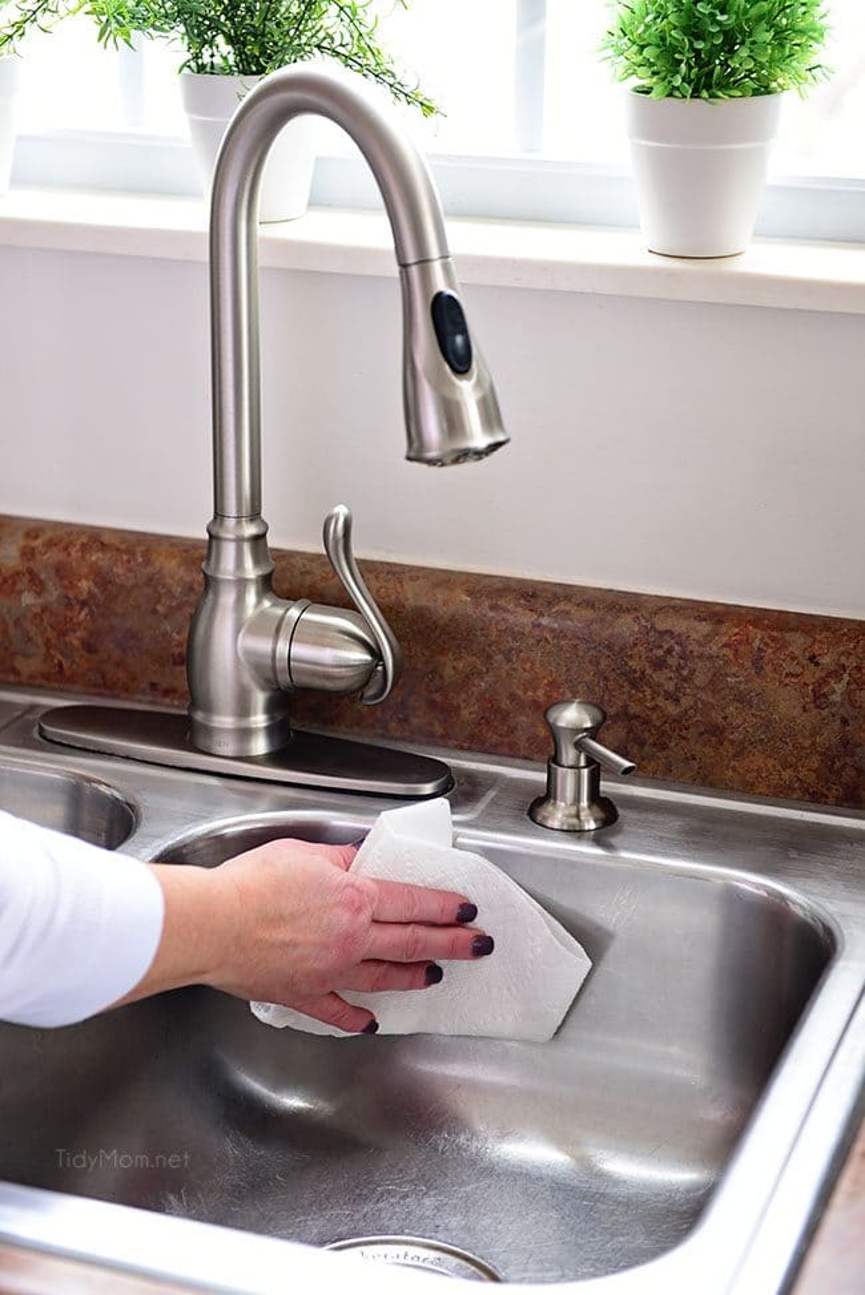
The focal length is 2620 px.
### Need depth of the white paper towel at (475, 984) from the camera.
About 1.44 metres.

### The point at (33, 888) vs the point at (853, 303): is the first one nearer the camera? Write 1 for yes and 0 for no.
1

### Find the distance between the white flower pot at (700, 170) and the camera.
It's roughly 1.47 metres from the lens.

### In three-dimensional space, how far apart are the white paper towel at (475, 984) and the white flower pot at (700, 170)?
Approximately 0.47 metres.

